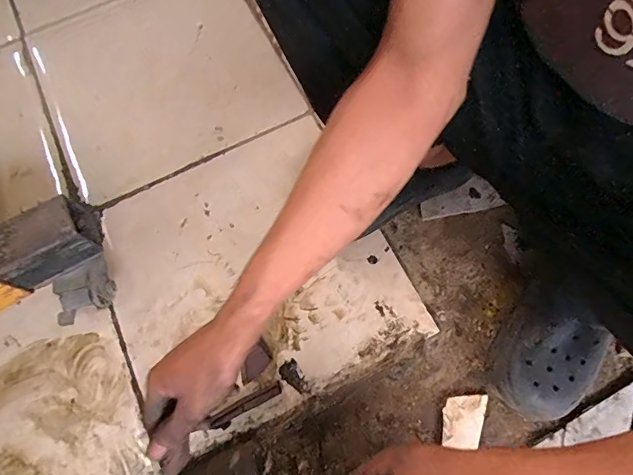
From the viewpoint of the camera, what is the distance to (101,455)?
21.15 inches

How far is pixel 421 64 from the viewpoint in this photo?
29.4cm

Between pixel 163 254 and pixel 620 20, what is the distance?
577 mm

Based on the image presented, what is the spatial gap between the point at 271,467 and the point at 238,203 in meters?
0.361

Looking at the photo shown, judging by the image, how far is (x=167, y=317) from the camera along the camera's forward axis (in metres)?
0.589

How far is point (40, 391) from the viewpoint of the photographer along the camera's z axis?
56.4cm

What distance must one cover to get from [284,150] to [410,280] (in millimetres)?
278

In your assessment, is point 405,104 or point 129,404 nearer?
point 405,104

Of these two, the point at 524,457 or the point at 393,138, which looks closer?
the point at 524,457

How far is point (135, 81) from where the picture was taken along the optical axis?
2.358ft

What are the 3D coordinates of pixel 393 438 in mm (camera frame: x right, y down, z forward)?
(98, 255, 531)

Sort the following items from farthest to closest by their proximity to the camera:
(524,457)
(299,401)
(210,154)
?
1. (210,154)
2. (299,401)
3. (524,457)

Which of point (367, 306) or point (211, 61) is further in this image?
point (211, 61)

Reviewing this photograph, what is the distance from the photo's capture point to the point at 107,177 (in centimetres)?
67.4

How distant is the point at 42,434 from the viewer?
1.788ft

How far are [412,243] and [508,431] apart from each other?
26.8 cm

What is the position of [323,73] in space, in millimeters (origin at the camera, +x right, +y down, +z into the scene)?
(8, -189, 481)

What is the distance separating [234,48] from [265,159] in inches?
10.30

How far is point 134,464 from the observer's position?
0.530 m

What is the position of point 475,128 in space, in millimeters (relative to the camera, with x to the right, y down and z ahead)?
(160, -110, 419)

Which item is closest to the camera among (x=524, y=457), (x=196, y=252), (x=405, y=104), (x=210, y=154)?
(x=524, y=457)

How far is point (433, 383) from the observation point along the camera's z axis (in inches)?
21.77

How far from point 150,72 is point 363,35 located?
42.9 cm
